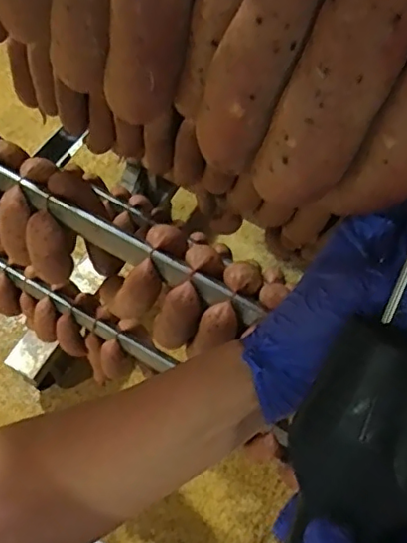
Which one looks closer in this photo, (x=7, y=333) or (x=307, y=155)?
(x=307, y=155)

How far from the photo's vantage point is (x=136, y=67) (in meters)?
0.271

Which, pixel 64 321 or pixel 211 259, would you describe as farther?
pixel 64 321

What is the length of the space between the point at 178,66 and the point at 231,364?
15.5 cm

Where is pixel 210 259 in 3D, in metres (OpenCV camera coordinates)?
(0.007, -0.011, 0.512)

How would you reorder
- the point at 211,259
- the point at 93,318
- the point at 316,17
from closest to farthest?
the point at 316,17 < the point at 211,259 < the point at 93,318

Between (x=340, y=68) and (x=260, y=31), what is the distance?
0.117 feet

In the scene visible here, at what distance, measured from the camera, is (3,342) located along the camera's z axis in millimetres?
1422

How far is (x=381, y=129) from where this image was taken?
0.222m

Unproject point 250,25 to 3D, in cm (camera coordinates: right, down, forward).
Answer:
(1.8, -9.5, 21.5)

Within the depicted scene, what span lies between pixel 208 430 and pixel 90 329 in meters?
0.552

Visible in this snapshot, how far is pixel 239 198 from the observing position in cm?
64.9

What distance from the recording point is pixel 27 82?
71.8cm

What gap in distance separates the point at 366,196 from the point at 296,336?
0.077m

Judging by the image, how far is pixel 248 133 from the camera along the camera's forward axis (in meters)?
0.250

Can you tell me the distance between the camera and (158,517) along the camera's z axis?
4.118ft

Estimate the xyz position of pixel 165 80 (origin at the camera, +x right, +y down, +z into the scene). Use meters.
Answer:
(-0.020, -0.098, 0.290)

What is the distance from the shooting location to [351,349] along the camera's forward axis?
0.818 feet

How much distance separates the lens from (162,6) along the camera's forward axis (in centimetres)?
23.9

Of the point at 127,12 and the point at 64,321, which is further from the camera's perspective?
the point at 64,321

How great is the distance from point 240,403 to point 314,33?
0.181 m

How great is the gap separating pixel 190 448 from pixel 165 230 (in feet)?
0.842

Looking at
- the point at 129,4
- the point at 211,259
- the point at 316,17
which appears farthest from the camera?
the point at 211,259
